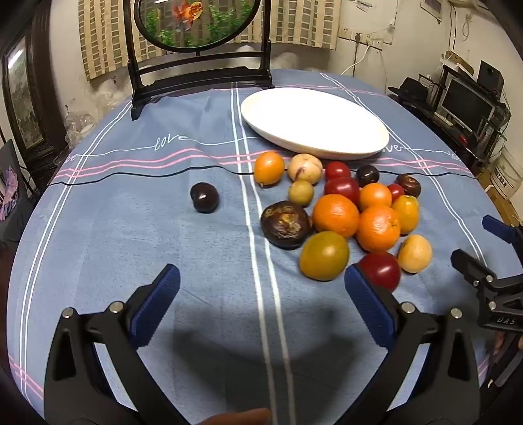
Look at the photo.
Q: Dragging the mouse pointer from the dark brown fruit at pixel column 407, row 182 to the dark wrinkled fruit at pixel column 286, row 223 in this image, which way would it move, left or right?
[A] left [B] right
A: [A]
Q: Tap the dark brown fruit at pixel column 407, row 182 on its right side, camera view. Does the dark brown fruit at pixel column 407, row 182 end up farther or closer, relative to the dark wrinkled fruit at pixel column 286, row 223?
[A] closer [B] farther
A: [A]
